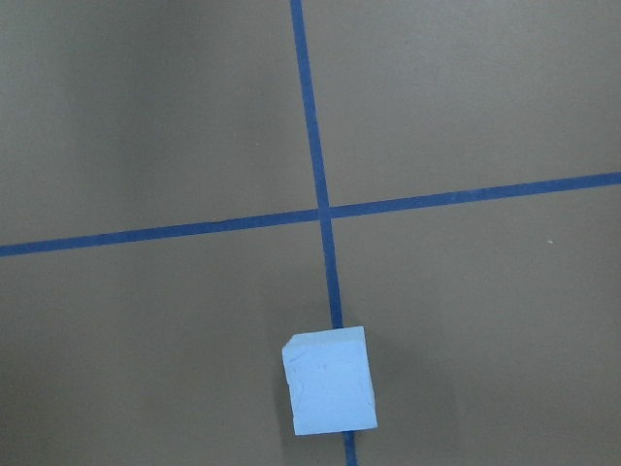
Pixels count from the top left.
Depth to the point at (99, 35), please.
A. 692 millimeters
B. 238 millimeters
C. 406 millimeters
C
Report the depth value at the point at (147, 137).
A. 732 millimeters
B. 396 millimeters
B
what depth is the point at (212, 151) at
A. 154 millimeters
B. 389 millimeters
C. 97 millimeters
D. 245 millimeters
B
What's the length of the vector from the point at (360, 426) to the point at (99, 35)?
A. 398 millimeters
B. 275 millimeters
A
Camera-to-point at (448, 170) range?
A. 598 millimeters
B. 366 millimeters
B
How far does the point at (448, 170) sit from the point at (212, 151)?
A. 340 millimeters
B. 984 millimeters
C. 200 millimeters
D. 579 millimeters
C
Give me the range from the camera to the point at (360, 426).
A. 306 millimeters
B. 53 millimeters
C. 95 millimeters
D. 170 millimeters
A
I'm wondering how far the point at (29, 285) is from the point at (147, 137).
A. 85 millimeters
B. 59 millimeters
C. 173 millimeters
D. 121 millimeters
C
